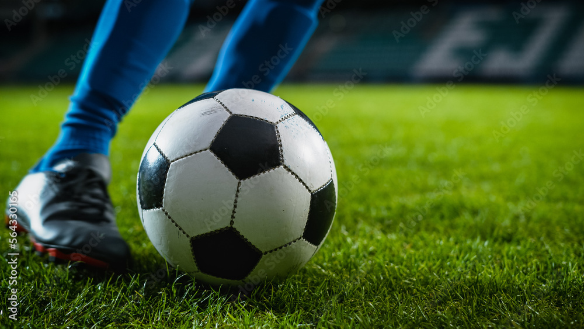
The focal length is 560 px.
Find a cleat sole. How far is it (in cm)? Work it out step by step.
Pixel: (56, 252)
Endpoints: (6, 227), (107, 268)
Apparent size = sqrt((107 - 6)^2 + (268 - 227)^2) = 109 px
Real size: about 13.3 cm
Distance = focal length * real size / apparent size = 560 * 13.3 / 109 = 68.3 cm
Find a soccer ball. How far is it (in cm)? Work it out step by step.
Pixel: (236, 187)
Endpoints: (138, 187), (336, 189)
Apparent size = sqrt((336 - 138)^2 + (189 - 187)^2) = 198 px
Real size: about 22.1 cm
Distance = focal length * real size / apparent size = 560 * 22.1 / 198 = 62.5 cm
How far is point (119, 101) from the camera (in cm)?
78.6
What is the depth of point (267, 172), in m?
0.608
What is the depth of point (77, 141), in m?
0.784
